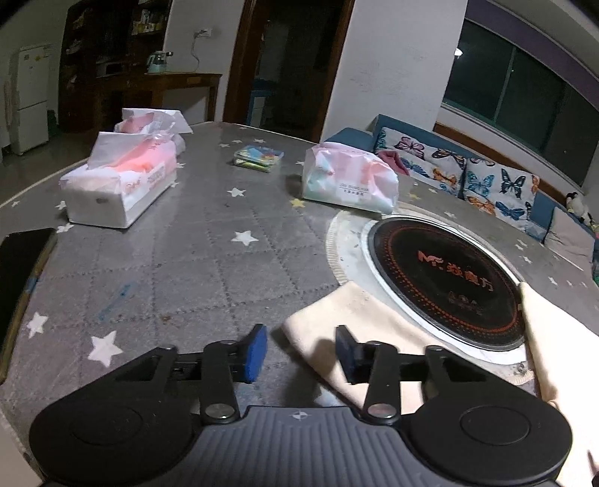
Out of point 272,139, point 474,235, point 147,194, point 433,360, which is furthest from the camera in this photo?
point 272,139

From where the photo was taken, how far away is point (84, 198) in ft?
0.648

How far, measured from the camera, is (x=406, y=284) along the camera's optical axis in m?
0.255

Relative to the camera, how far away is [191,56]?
177.6 cm

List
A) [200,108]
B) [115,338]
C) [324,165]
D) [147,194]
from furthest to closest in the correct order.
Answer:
[200,108] → [324,165] → [147,194] → [115,338]

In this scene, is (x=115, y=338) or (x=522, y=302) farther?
(x=522, y=302)

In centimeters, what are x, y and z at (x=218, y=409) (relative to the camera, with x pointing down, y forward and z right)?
(3.6, 6.0, -2.1)

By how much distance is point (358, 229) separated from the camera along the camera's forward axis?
31.6cm

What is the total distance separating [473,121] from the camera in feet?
6.011

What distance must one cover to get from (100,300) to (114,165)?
129 millimetres

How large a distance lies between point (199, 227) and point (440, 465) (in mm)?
258

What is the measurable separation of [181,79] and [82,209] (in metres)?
1.874

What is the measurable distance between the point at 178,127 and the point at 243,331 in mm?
348

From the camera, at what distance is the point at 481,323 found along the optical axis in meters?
0.230

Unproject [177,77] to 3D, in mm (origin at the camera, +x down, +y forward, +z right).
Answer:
(-1265, 1450, -845)

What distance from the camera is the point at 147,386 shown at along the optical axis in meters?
0.063

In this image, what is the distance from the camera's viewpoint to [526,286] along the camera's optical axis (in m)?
0.279

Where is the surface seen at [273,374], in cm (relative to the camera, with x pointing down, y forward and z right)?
(6.5, 15.3, -1.6)

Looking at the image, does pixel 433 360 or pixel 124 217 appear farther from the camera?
pixel 124 217

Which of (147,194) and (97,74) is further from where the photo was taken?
(97,74)

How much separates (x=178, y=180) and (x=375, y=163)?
0.829 feet

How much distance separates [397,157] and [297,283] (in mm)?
1496

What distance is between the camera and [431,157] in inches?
60.90
